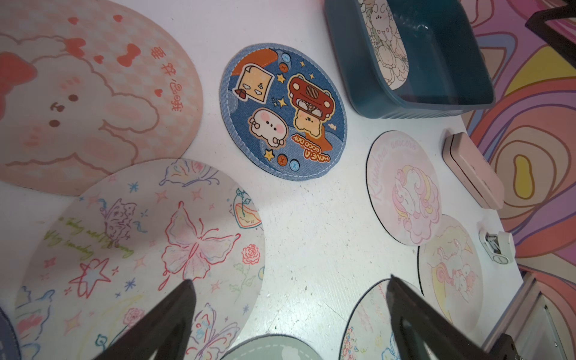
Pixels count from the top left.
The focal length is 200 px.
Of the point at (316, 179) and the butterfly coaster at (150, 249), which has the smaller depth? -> butterfly coaster at (150, 249)
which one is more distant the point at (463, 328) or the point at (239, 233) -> point at (463, 328)
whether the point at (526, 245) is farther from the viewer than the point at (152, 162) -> Yes
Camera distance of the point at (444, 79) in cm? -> 46.9
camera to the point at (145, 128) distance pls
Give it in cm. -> 19.1
